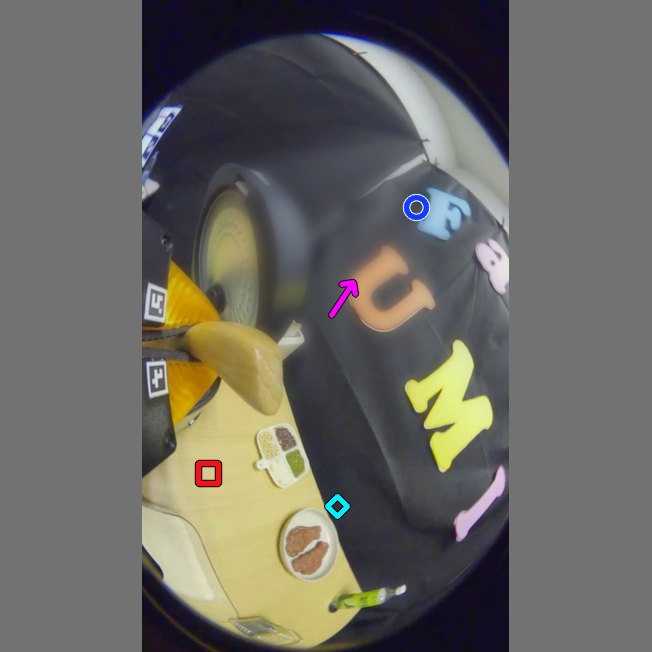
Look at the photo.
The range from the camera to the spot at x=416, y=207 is 666 mm.
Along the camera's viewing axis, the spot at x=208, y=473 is 251 mm out.
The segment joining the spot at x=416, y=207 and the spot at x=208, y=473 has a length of 1107 mm.
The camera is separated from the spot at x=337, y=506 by 506 mm.
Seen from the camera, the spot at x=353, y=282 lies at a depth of 742 mm.
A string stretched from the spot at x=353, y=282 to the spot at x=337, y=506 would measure 812 mm.
